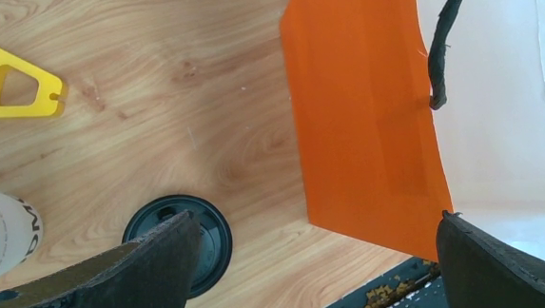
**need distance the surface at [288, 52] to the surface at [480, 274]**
about 13.3 in

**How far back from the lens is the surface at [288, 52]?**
about 16.1 in

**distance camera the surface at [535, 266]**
about 3.5 in

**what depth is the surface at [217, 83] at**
about 16.6 in

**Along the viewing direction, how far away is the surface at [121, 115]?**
about 16.0 in

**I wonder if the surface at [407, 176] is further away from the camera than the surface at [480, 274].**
yep

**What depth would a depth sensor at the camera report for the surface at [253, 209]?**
about 16.2 in

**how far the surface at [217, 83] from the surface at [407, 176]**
about 10.7 in

